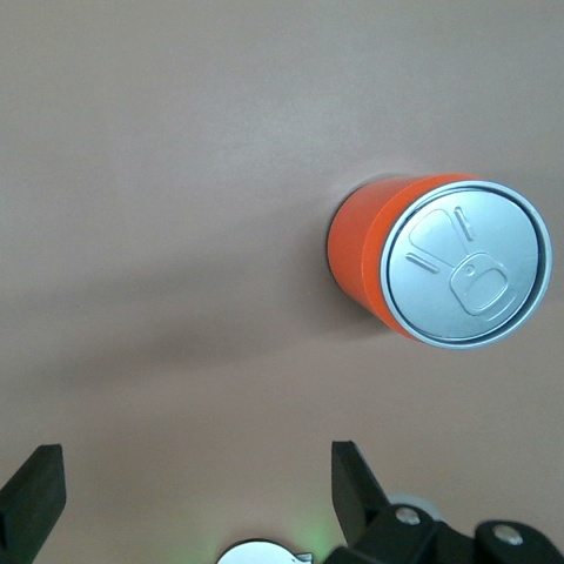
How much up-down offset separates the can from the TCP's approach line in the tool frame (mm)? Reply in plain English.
Roughly 55 mm up.
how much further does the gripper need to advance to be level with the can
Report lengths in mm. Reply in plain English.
I'd say 275 mm.
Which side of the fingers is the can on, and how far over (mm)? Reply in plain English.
Roughly 219 mm right.
